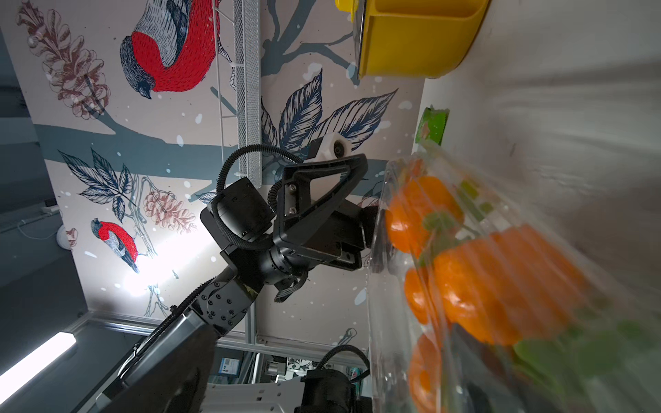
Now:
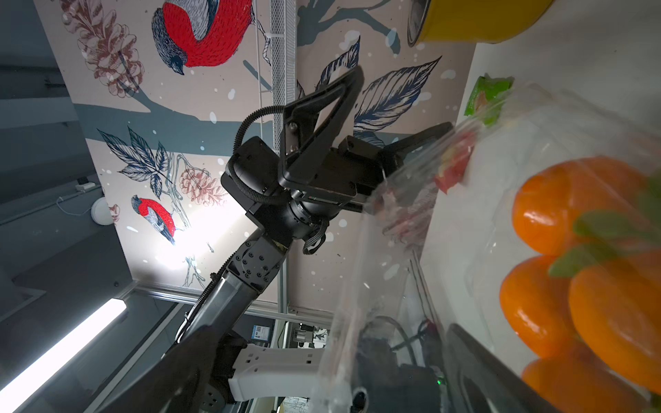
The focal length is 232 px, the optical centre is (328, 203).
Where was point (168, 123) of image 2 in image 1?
[133, 145]
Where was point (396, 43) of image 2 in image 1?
[356, 76]
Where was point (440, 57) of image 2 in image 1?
[397, 90]
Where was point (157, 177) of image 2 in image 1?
[120, 199]
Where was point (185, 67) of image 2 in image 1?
[152, 92]
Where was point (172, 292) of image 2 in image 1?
[131, 323]
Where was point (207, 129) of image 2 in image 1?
[174, 151]
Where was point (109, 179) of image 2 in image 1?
[68, 201]
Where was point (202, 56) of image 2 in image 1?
[169, 81]
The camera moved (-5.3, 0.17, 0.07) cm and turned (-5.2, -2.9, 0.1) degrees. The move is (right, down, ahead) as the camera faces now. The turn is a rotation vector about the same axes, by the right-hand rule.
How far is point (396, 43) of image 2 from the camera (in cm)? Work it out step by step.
Match in image 1: (356, 76)
Lens distortion: small, but non-square pixels can throw off triangulation
Estimated depth ≈ 45.9 cm
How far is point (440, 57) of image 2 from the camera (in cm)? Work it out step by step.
Match in image 1: (397, 90)
Lens distortion: small, but non-square pixels can throw off triangulation
Estimated depth ≈ 45.7 cm
